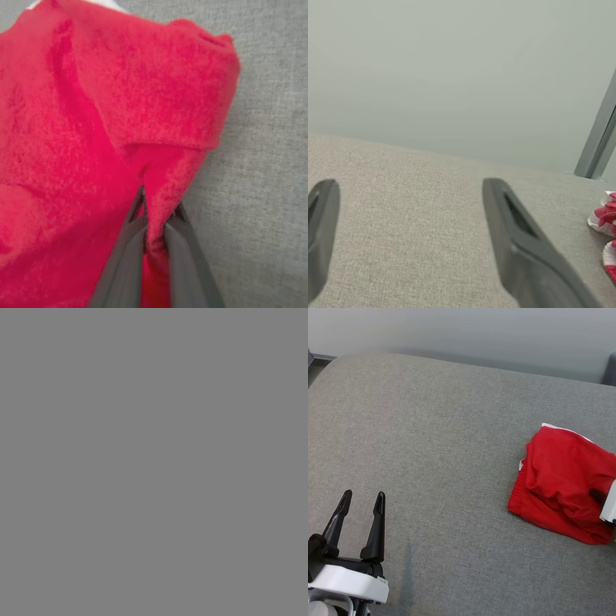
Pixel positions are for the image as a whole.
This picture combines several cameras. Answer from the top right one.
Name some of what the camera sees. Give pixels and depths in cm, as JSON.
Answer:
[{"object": "tabletop", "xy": [404, 295], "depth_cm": 25.5}]

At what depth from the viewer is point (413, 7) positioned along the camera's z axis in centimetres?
65.0

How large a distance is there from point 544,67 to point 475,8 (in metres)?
0.18

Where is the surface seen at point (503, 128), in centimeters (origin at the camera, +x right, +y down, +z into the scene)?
(8.5, -5.3, 77.2)

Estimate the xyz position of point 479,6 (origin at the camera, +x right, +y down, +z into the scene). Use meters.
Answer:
(0.030, -0.269, 0.657)

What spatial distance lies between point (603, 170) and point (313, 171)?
658 mm

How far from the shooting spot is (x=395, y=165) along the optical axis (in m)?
0.43

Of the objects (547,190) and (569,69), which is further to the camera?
(569,69)

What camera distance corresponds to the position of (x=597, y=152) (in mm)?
823

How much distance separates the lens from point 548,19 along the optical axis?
26.62 inches

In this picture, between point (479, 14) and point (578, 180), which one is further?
point (479, 14)

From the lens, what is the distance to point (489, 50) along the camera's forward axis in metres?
0.69

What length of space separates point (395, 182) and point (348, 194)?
58 millimetres

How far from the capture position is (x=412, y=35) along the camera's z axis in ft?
2.21

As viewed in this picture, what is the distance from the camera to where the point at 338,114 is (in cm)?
74.2

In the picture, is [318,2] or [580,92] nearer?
[318,2]

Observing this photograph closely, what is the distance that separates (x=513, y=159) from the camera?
80.7 cm

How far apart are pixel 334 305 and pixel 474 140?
0.57 meters
